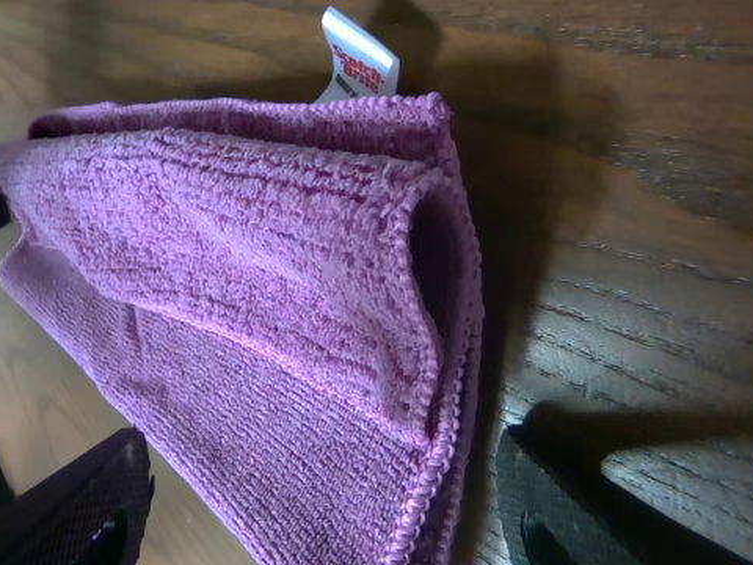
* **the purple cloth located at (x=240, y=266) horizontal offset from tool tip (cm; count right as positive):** -2.0
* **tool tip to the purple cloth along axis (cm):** 4.8
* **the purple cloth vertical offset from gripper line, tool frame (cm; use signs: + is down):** -2.0
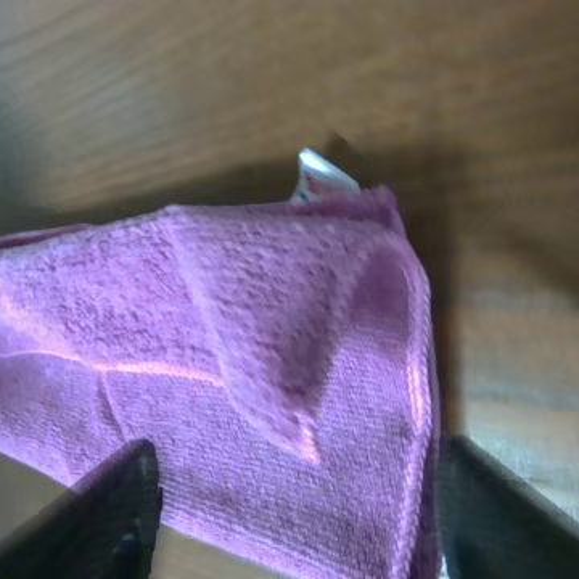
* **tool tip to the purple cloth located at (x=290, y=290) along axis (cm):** 4.0
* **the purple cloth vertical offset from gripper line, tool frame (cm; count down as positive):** -1.9
